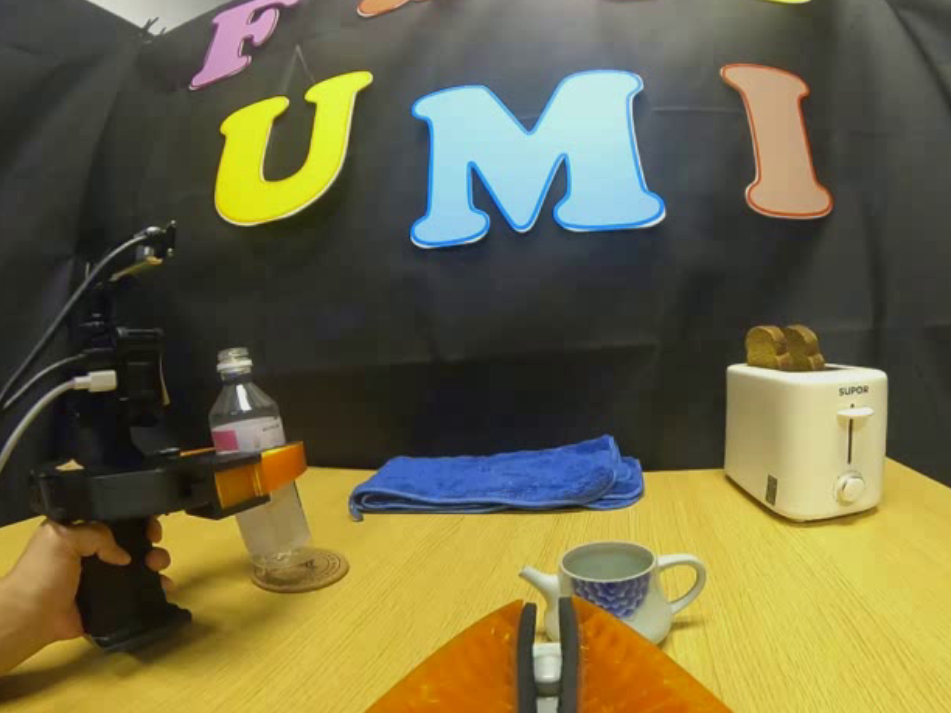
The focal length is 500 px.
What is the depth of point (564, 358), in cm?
66.7
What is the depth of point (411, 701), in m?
0.08
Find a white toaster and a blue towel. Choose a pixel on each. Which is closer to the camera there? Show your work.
White toaster: at (805, 418), depth ≈ 41.9 cm
Blue towel: at (563, 476), depth ≈ 58.4 cm
Compare the depths: 41.9 < 58.4
Closer to the camera: white toaster
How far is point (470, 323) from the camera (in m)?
0.67
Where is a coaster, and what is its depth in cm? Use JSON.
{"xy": [322, 569], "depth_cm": 38.1}
